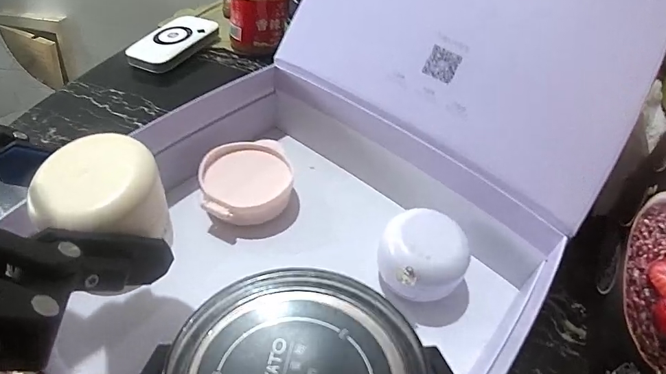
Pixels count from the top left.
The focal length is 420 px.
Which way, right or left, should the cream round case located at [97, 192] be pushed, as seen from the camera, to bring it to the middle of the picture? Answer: right
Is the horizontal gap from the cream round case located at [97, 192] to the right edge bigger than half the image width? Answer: yes
